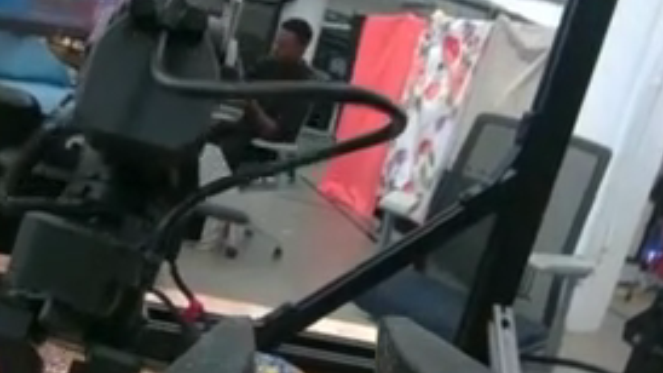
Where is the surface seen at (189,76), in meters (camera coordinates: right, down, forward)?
(-0.063, -0.048, 0.343)

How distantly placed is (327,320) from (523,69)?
144.84 inches

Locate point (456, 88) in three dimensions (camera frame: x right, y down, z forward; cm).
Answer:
(70.1, -56.1, 465.3)

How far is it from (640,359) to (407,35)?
4373 millimetres

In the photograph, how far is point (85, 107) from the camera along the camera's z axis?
0.324 meters

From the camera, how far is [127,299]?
0.369 m

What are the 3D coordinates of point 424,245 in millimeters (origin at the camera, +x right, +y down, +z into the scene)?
(85, 56, 752)

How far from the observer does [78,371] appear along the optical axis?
1.167ft

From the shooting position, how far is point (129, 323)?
0.372m

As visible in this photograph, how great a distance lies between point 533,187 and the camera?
0.769 m

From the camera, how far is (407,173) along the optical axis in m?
4.775

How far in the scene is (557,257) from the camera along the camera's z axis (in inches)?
86.71

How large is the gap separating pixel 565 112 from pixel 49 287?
0.564 m

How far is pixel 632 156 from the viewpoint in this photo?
13.551 feet

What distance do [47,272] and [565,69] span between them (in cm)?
56.5

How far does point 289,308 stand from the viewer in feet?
2.434

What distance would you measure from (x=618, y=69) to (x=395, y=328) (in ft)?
14.180

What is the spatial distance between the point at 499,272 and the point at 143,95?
52.5 centimetres
